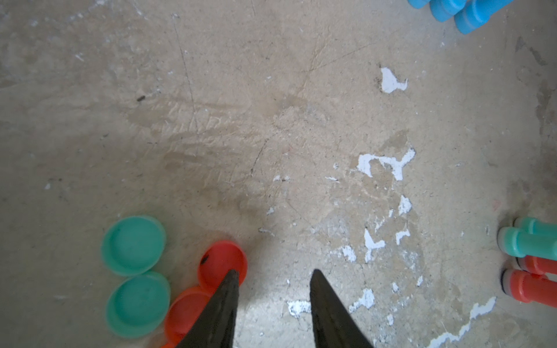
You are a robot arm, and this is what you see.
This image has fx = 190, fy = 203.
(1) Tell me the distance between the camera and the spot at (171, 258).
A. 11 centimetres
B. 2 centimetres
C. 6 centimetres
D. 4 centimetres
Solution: A.
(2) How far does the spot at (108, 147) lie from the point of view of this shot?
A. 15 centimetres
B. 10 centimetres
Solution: B.
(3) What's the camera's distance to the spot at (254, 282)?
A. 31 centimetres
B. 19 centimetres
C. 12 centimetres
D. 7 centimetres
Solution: C.
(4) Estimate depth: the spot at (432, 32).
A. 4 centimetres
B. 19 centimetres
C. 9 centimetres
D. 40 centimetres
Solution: B.
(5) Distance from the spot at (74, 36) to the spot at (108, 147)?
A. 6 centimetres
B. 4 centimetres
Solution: A.
